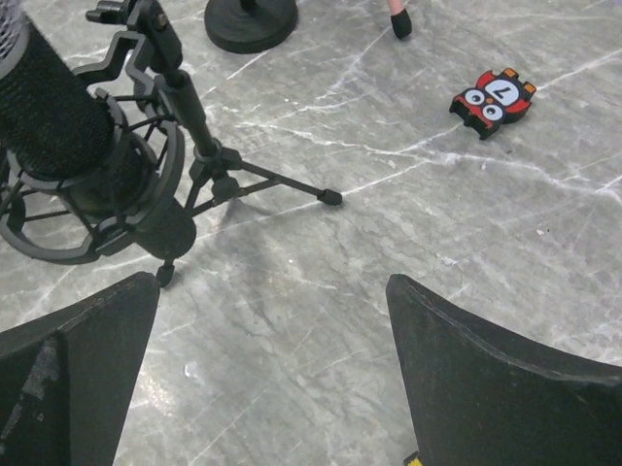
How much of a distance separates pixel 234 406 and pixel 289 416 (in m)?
0.044

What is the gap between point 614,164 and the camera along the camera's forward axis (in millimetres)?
400

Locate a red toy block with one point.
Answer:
(494, 102)

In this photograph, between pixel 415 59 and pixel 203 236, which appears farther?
pixel 415 59

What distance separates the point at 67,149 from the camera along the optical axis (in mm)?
156

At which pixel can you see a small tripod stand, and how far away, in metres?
[207,159], 0.319 metres

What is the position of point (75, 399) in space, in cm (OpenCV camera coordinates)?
(-5.3, 3.7, 9.1)

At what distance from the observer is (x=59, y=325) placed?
0.091m

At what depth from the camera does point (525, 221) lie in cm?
38.2

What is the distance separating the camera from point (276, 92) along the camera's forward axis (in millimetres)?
450

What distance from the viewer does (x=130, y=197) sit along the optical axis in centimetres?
18.1

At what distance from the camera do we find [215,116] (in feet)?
1.449

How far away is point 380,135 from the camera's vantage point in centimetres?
42.3

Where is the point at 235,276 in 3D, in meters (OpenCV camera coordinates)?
(-0.068, 0.039, 0.374)

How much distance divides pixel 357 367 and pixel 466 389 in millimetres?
266

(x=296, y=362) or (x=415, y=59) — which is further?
(x=415, y=59)

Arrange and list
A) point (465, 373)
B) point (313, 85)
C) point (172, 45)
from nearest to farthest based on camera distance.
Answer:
point (465, 373), point (172, 45), point (313, 85)

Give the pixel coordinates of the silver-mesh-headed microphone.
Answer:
[11,83]

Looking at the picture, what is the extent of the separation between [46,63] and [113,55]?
7.3 cm

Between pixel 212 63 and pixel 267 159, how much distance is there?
0.147m
